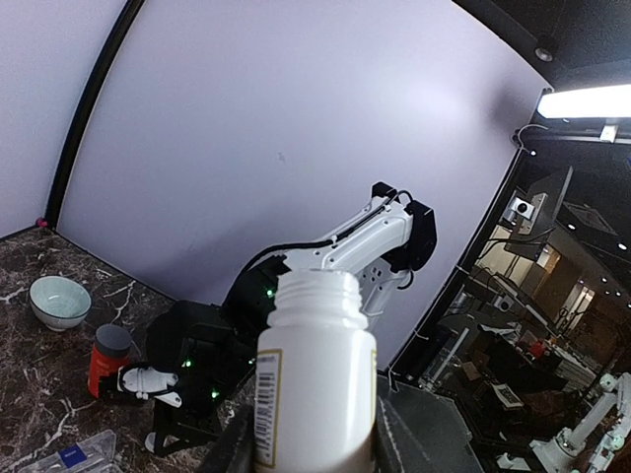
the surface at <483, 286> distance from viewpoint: 31.4 inches
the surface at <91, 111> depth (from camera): 26.9 inches
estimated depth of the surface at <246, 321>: 13.5 inches
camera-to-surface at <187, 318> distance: 11.1 inches
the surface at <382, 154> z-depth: 28.5 inches
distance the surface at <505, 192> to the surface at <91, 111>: 41.4 inches
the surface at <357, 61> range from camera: 26.4 inches
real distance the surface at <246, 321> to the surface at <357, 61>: 23.7 inches
